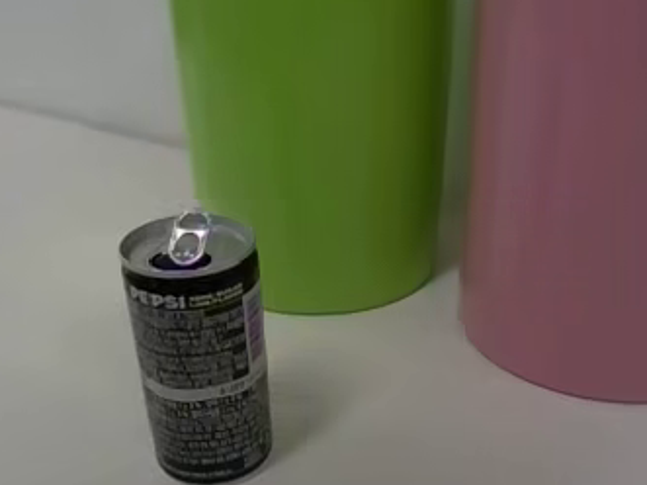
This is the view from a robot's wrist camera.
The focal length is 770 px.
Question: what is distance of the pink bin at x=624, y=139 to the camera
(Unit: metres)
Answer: Close to 0.299m.

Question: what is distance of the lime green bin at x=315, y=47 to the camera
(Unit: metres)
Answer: Close to 0.360m.

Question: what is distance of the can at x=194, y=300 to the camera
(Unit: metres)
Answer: Close to 0.275m.

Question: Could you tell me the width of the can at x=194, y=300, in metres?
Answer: I'd put it at 0.048m.

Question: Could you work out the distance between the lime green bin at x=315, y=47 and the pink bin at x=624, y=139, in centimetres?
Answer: It comes to 14.6cm.

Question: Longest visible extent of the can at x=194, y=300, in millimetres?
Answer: Approximately 112mm.

